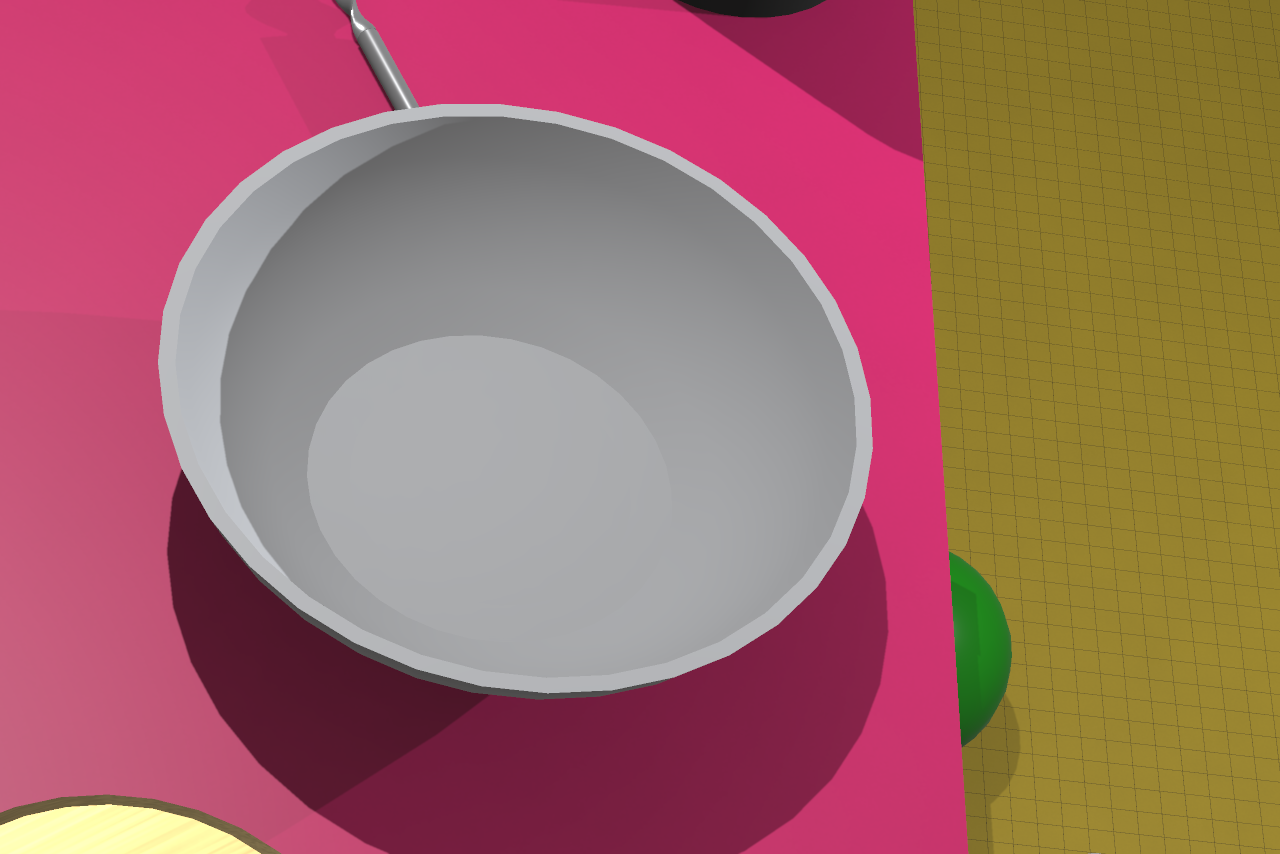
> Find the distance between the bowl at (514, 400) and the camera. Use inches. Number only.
25.1
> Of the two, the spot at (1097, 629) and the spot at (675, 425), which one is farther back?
spot at (1097, 629)
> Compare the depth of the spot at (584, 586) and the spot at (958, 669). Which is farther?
spot at (958, 669)
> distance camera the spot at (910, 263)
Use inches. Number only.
26.8
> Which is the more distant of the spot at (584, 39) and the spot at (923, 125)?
spot at (923, 125)
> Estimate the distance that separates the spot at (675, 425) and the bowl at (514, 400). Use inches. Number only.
1.2
